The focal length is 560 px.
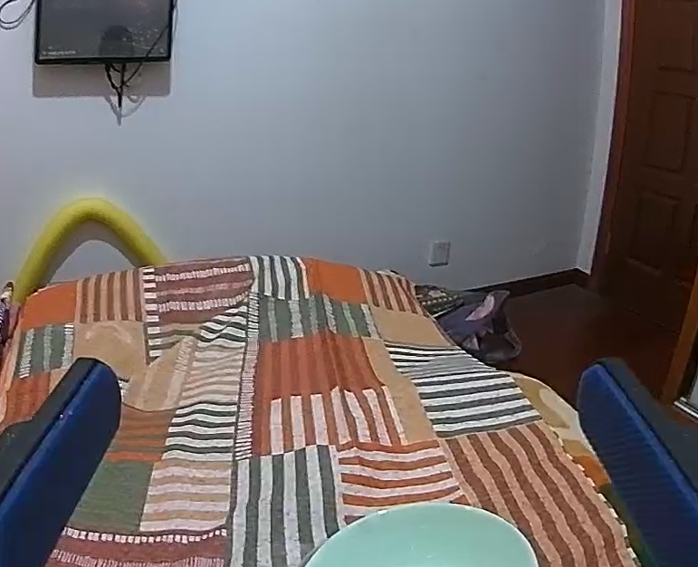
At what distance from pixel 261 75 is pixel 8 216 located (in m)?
0.877

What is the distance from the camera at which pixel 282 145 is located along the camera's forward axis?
1.697m

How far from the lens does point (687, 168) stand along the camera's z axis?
1.874 meters

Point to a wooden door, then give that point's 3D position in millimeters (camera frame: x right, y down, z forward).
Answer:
(682, 72), at (1333, -793, 1805)

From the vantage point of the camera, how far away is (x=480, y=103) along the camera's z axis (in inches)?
77.33

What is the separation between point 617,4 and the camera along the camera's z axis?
2020 mm

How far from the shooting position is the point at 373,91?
1763mm

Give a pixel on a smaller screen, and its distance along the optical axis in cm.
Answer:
(107,13), 125.2 cm

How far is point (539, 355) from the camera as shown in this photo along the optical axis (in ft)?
6.468

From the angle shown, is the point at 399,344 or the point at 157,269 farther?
the point at 157,269

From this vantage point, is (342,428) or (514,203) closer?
(342,428)

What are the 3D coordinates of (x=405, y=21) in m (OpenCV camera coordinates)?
(0.190, -0.873, 1.712)

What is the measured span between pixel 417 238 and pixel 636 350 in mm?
999

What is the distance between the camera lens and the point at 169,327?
0.866 meters

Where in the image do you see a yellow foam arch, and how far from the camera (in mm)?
(89, 235), 1517 mm

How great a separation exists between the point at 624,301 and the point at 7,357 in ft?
7.695

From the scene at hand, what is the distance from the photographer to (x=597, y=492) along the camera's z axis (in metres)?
0.474

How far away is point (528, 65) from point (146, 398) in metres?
1.931

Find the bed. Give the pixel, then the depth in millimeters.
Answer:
(315, 389), 672 millimeters

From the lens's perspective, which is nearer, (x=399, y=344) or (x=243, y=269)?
(x=399, y=344)

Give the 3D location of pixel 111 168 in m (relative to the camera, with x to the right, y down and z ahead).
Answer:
(-0.692, -0.319, 1.491)
